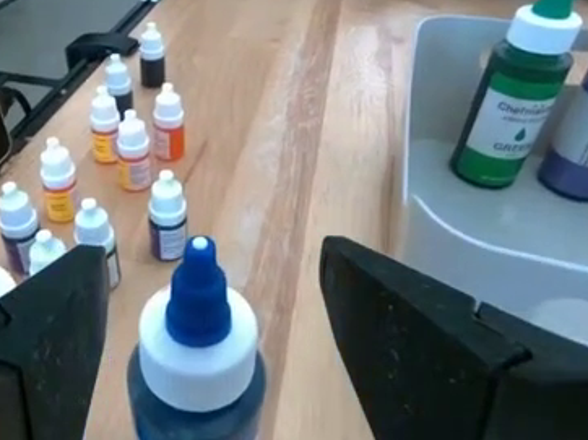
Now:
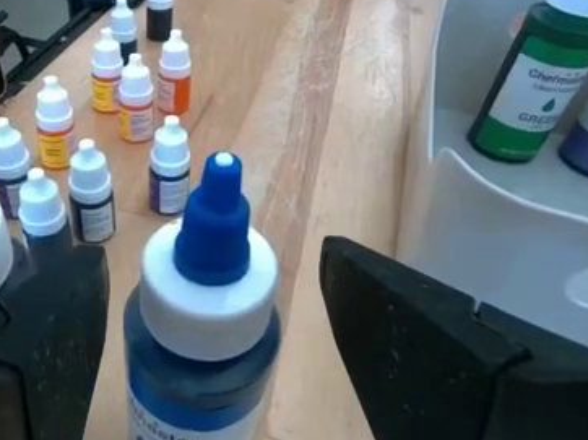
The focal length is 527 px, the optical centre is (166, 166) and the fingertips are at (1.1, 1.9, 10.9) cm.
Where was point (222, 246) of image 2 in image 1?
[205, 314]
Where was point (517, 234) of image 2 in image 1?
[486, 271]
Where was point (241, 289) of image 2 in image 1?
[225, 349]
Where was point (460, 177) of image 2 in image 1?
[428, 225]
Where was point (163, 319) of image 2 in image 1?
[159, 377]
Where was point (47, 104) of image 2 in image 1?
[51, 166]
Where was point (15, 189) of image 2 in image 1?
[25, 247]
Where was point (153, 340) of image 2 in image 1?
[153, 395]
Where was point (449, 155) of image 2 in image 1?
[417, 203]
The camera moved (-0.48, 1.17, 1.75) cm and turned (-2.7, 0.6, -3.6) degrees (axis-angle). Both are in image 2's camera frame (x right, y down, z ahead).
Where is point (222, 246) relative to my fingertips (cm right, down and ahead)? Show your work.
In image 1: (205, 314)
Lens distortion: small
Corrected for the turn = (205, 314) rotated by (2.7, -0.6, 3.6) degrees = (191, 289)
Parallax in y = 289 - 246 = 43 px
Pixels from centre = 289 - 166 = 123 px
Depth = (focal length * move down - pixels from centre * move ahead) / parallax = (527 * 1.17 - 123 * 1.75) / 43 = (616.59 - 215.25) / 43 = 401.34 / 43 = 9.3 cm
Right of the camera = (x - centre x) * depth / focal length = (222 - 166) * 9.3 / 527 = 1.0 cm
Down from the camera = (y - centre y) * depth / focal length = (246 - 166) * 9.3 / 527 = 1.4 cm
Offset = (right, down, depth) - fingertips = (1.0, 1.4, 9.3) - (1.1, 1.9, 10.9) = (-0.1, -0.5, -1.6) cm
Would closing now pinch that exact spot? yes
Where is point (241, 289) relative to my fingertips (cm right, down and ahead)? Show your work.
In image 1: (225, 349)
Lens distortion: small
Corrected for the turn = (225, 349) rotated by (2.7, -0.6, 3.6) degrees = (208, 325)
Parallax in y = 325 - 289 = 36 px
Pixels from centre = 325 - 166 = 159 px
Depth = (focal length * move down - pixels from centre * move ahead) / parallax = (527 * 1.17 - 159 * 1.75) / 36 = (616.59 - 278.25) / 36 = 338.34 / 36 = 9.4 cm
Right of the camera = (x - centre x) * depth / focal length = (241 - 166) * 9.4 / 527 = 1.3 cm
Down from the camera = (y - centre y) * depth / focal length = (289 - 166) * 9.4 / 527 = 2.2 cm
Offset = (right, down, depth) - fingertips = (1.3, 2.2, 9.4) - (1.1, 1.9, 10.9) = (0.2, 0.3, -1.5) cm
Would closing now pinch that exact spot? yes
